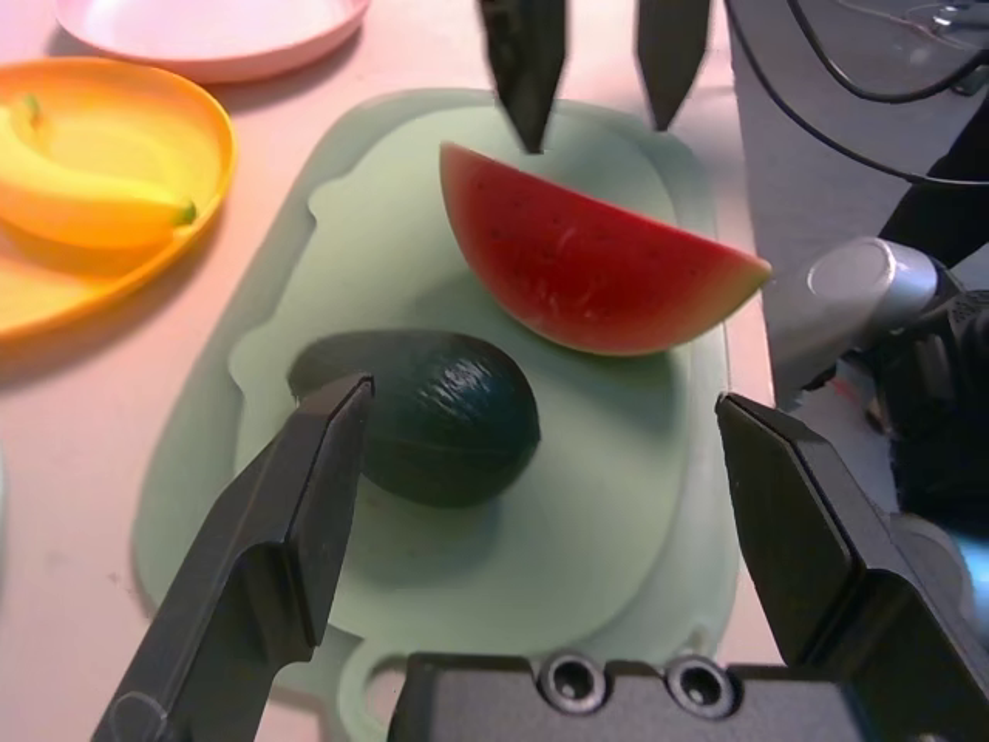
the pink plate near (204, 39) distance to camera ... 387 millimeters
the curved yellow banana near (56, 201) z-depth ... 268 millimeters
camera proximity the watermelon wedge near (603, 279) vs the avocado near (455, 416) ... the avocado
the watermelon wedge near (603, 279) end-to-end length ... 115 millimeters
